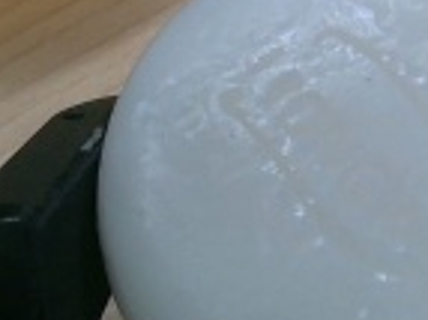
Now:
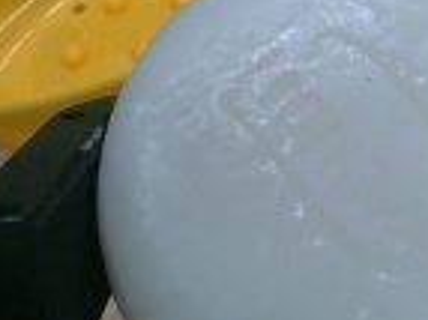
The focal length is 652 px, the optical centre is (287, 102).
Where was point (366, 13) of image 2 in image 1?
moved
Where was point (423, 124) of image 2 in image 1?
moved
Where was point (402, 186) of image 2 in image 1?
moved
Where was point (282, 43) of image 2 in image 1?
moved
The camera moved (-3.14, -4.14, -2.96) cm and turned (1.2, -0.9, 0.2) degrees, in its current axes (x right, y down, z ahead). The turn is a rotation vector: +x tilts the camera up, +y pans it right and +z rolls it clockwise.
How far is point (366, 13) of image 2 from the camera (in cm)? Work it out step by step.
In image 1: it moved, so can't triangulate
Depth by eye: about 7.7 cm
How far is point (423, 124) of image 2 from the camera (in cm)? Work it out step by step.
In image 1: it moved, so can't triangulate
Depth by eye: about 7.2 cm
